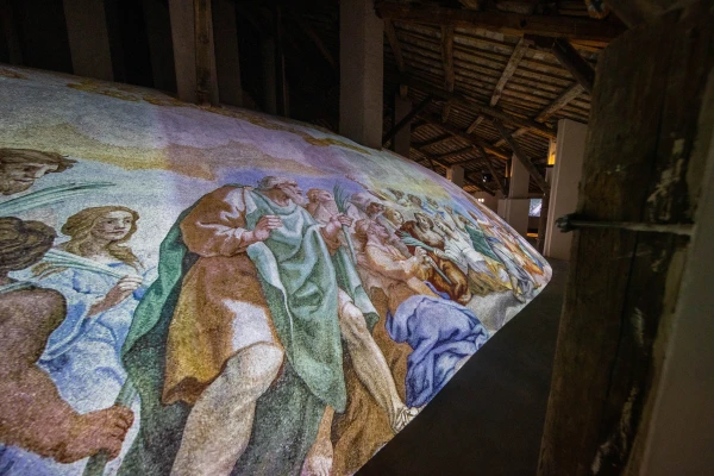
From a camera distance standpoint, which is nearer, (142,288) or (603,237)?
(603,237)

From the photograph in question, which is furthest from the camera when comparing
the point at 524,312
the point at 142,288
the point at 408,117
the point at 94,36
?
the point at 408,117

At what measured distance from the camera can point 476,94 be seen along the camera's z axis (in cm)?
810

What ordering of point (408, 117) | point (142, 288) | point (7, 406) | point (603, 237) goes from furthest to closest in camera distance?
1. point (408, 117)
2. point (142, 288)
3. point (7, 406)
4. point (603, 237)

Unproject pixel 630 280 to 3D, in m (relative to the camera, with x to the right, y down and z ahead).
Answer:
(1.02, 0.16, 1.02)

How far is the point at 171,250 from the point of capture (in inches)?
85.8

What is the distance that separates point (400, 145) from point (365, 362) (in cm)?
990

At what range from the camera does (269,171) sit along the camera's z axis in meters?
3.39

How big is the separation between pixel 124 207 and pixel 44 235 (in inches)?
19.7

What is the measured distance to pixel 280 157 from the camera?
3781mm

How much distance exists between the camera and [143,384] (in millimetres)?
1594

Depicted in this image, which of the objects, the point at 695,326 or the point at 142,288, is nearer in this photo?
the point at 695,326

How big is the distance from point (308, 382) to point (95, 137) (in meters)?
3.28

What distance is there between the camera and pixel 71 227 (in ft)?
6.69

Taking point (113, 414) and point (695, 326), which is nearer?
point (695, 326)

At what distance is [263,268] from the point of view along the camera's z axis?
7.78ft

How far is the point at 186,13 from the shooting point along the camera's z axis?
4.59 metres

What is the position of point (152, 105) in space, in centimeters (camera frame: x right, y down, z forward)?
(-297, -193, 397)

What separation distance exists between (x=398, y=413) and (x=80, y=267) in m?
2.53

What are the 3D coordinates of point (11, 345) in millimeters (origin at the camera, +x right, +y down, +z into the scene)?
(-1886, 588, 1488)

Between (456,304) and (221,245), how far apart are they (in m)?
2.56

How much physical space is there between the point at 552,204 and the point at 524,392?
22.7 ft

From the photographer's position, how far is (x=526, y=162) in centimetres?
908
